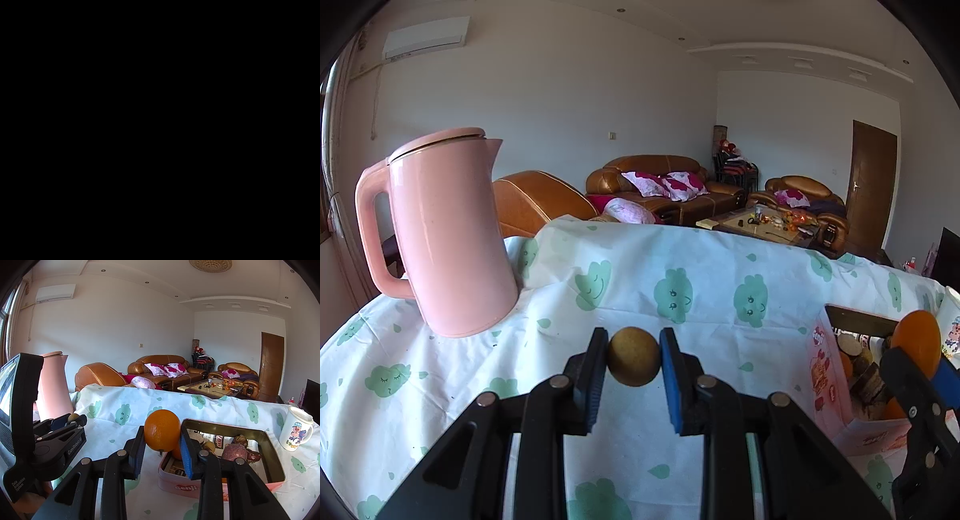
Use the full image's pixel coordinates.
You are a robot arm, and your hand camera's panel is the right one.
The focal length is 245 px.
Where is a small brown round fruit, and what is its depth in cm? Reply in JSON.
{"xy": [634, 361], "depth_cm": 10.3}
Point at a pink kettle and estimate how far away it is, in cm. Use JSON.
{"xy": [444, 236], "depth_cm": 18.3}
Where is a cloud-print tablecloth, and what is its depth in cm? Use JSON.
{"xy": [680, 288], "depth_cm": 27.6}
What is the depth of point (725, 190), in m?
3.172
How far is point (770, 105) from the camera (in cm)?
301.3
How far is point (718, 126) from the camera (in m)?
3.839
